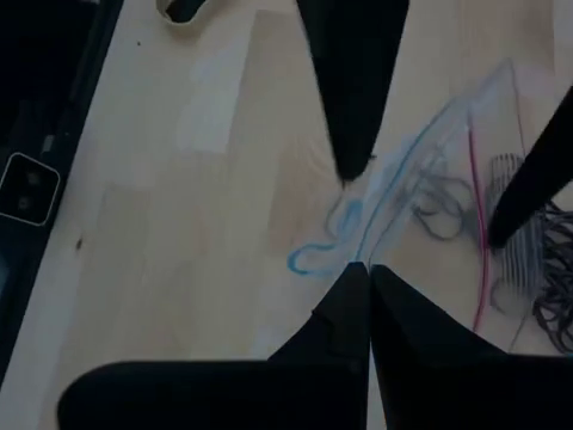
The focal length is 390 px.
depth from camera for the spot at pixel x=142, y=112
32.7 centimeters, roughly.

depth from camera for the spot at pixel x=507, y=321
25.6 centimeters, roughly.

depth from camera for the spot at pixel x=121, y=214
30.6 centimeters, roughly.

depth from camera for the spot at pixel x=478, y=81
30.5 centimeters, roughly.

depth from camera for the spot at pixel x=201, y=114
32.1 centimeters, roughly.

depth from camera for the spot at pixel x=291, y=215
29.2 centimeters, roughly.

